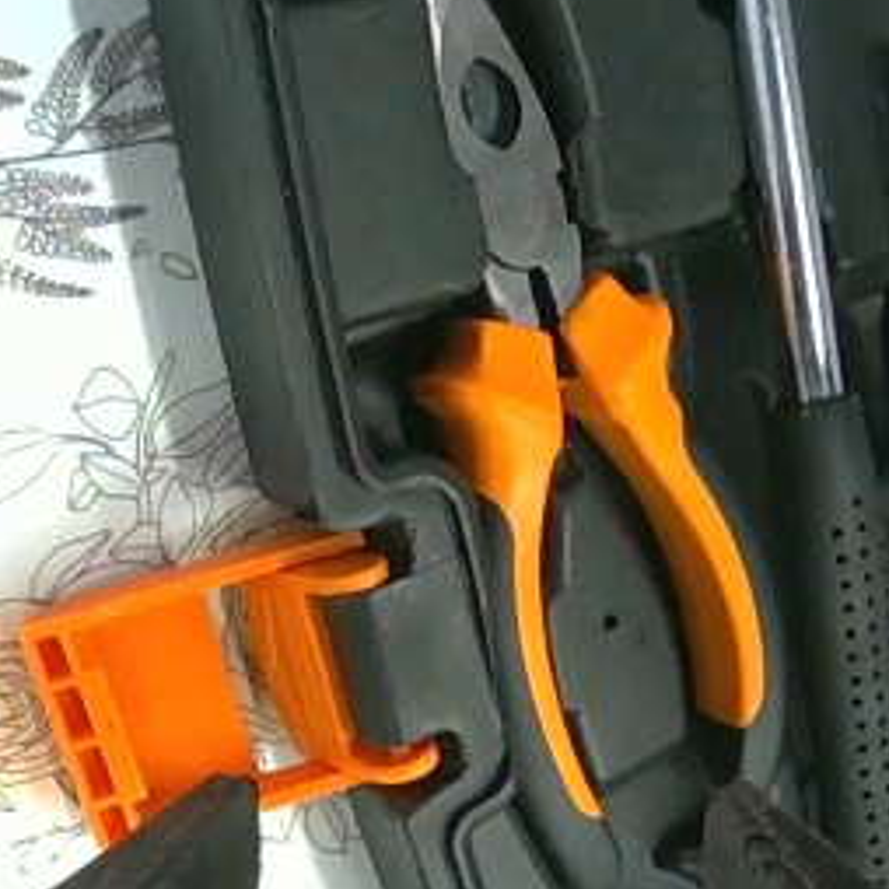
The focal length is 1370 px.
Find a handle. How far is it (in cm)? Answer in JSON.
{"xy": [621, 397], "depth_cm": 20.1}
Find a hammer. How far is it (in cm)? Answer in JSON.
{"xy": [831, 442], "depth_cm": 22.1}
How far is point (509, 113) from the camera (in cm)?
19.3
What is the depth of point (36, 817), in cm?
19.0
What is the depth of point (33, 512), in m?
0.18
